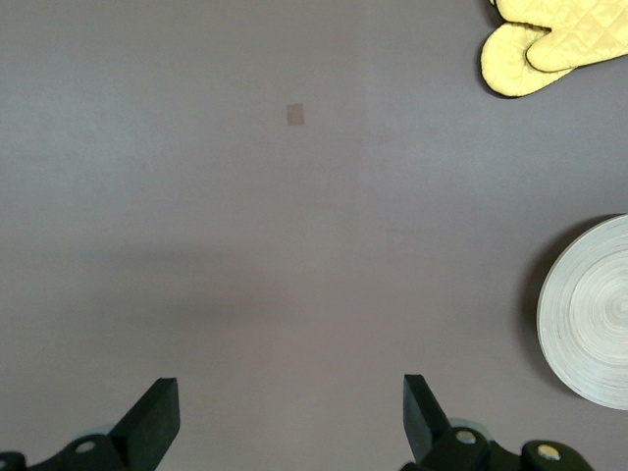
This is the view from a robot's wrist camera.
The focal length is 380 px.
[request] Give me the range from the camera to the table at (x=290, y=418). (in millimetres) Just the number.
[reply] 609
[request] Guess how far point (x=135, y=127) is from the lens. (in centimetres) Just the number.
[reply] 55
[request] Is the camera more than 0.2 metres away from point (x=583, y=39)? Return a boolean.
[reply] true
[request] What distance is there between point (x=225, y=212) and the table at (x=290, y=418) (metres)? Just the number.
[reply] 0.34
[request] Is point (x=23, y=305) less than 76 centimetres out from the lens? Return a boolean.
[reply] true
